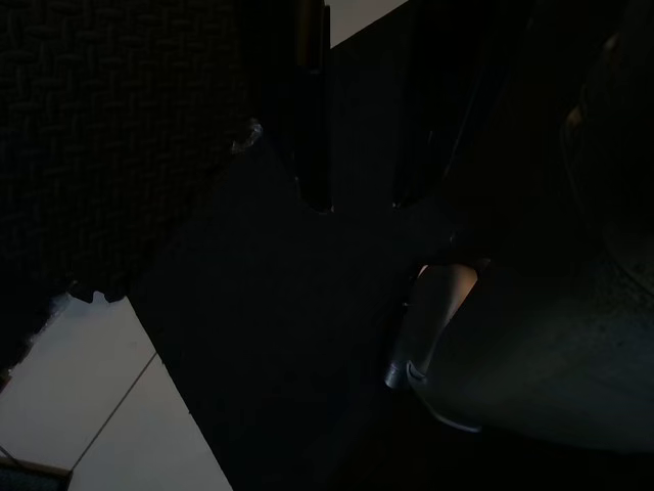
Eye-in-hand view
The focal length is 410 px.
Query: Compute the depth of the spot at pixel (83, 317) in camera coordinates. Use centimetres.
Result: 60.7
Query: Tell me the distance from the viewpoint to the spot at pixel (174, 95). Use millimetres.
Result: 523
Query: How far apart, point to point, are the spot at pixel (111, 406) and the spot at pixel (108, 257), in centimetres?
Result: 21.0
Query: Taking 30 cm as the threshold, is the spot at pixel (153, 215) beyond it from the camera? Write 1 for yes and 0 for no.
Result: 1
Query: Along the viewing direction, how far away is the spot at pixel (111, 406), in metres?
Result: 0.566
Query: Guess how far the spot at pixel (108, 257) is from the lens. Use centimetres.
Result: 56.7
